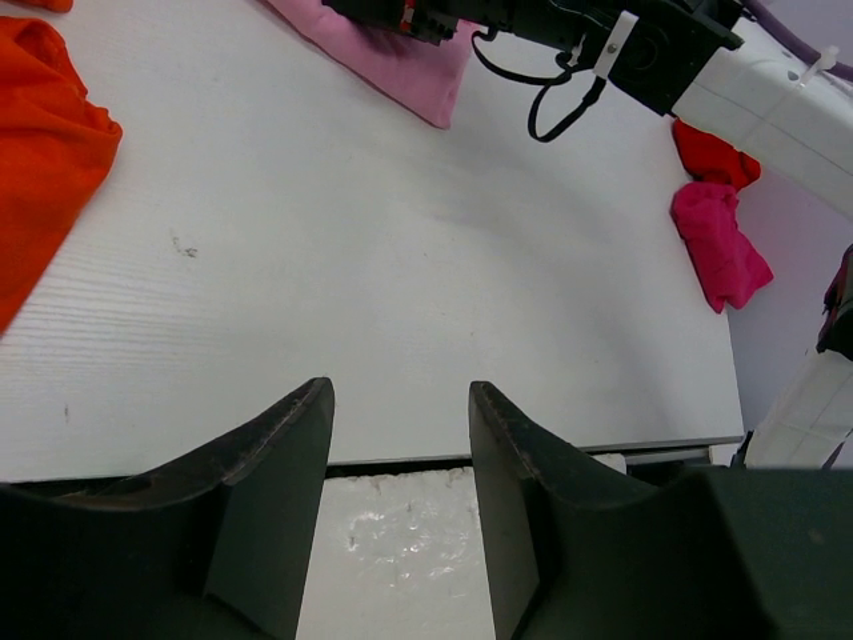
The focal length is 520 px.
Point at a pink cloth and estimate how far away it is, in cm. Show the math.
Pixel: (733, 270)
Endpoints: (693, 183), (746, 301)
Size in the image = √((746 - 693)² + (301 - 183)²) = 129 px
Real size ≈ 19.8 cm
Distance = focal length · real size / size in the image = 520 · 19.8 / 129 = 79.8 cm
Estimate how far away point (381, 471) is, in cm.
39.4
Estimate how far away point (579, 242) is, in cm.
60.3
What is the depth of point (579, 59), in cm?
35.1
